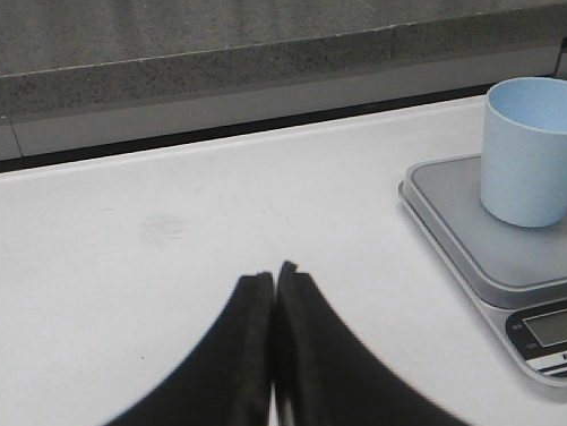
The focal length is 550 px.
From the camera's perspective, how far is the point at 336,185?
501mm

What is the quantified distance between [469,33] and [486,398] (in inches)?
15.39

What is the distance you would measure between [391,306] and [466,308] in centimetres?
5.0

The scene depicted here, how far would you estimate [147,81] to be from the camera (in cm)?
51.3

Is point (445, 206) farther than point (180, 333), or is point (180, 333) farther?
point (445, 206)

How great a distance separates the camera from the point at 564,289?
358 mm

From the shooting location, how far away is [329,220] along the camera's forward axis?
1.515 ft

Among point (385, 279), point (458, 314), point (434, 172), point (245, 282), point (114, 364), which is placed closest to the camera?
point (245, 282)

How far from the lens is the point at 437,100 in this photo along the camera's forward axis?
635mm

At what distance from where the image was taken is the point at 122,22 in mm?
582

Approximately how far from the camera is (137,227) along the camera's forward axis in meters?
0.463

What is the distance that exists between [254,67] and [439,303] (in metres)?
0.284

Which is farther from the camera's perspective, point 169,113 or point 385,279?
point 169,113

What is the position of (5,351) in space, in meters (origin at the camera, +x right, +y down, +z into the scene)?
(-0.180, 0.089, 0.364)

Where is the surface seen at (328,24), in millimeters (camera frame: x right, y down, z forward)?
(46, -192, 559)

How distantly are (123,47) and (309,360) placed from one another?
50.1 cm

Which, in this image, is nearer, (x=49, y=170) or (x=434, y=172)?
(x=434, y=172)

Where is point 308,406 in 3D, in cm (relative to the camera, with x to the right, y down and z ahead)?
(0.3, 2.4, 7.2)

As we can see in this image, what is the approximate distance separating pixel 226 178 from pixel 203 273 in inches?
4.95

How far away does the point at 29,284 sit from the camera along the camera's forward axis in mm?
412

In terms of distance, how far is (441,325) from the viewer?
36.9 centimetres

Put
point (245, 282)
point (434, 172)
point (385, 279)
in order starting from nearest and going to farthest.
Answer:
point (245, 282) < point (385, 279) < point (434, 172)

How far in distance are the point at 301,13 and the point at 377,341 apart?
0.380 metres
